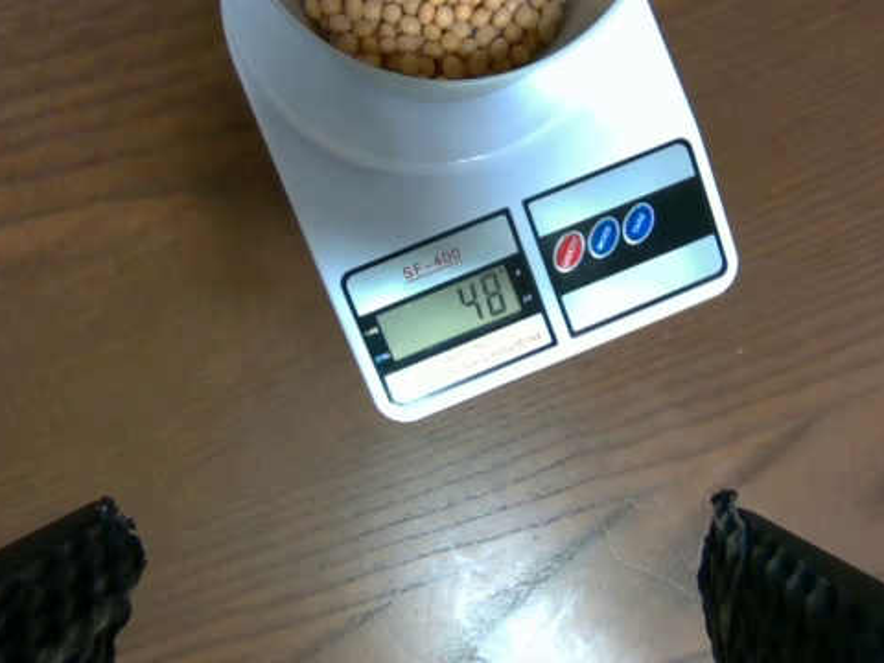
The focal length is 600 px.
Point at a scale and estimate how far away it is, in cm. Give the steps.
Position in the image: (511, 212)
Opposite edges: (298, 219), (673, 69)
Size in the image = √((673 - 298)² + (219 - 69)²) = 404 px
True size ≈ 15.0 cm
Distance from the camera = focal length × true size / size in the image = 600 × 15.0 / 404 = 22.3 cm
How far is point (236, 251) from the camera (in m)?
0.238
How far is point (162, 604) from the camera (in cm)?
23.8
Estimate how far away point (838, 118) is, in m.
0.247
